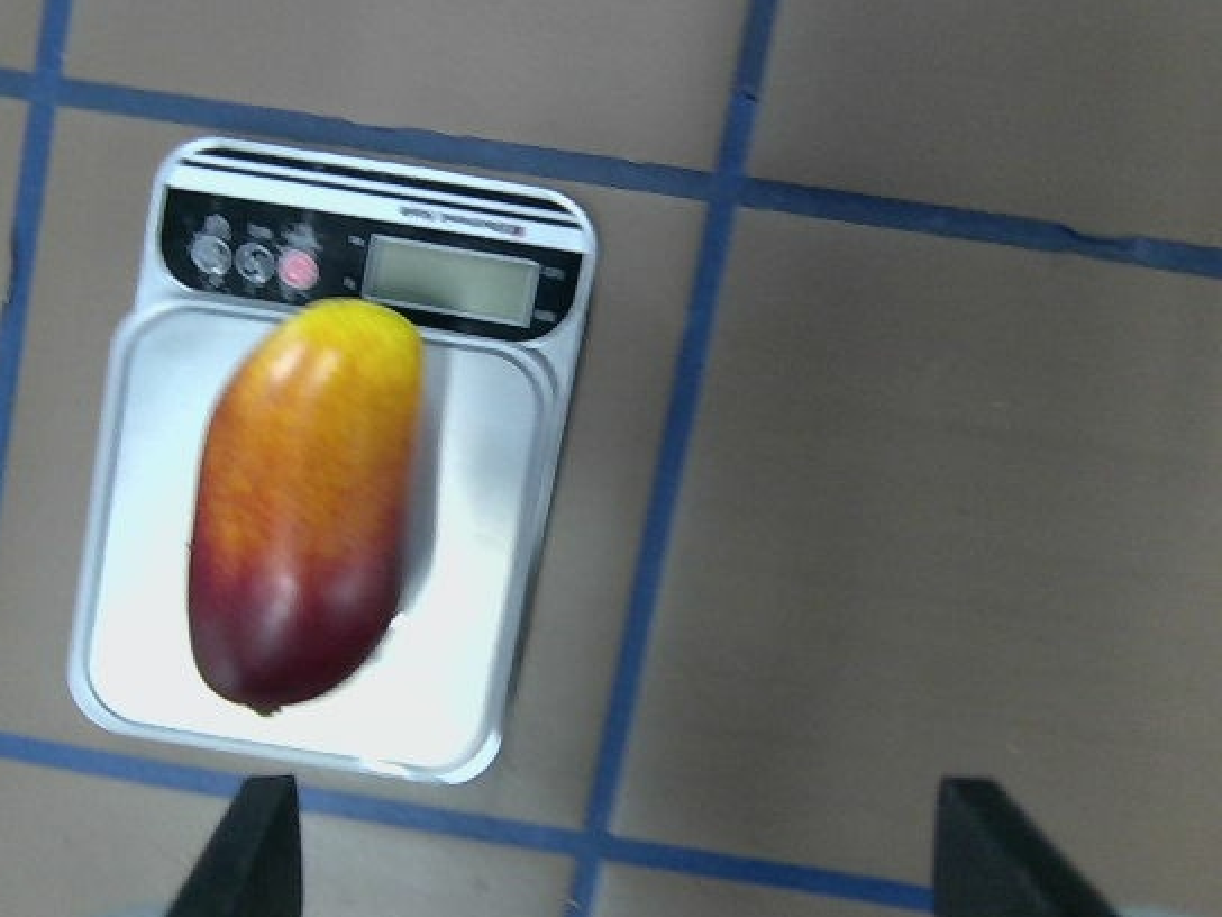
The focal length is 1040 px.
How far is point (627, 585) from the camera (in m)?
0.37
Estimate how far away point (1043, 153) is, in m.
0.35
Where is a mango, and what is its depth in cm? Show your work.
Pixel: (306, 470)
Opposite edges: (282, 703), (324, 299)
Span in the image = sqrt((324 - 282)^2 + (703 - 299)^2) = 406 px
Actual span ≈ 11.5 cm
Depth = focal length * actual span / span in the image = 1040 * 11.5 / 406 = 29.5 cm
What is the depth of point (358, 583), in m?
0.29
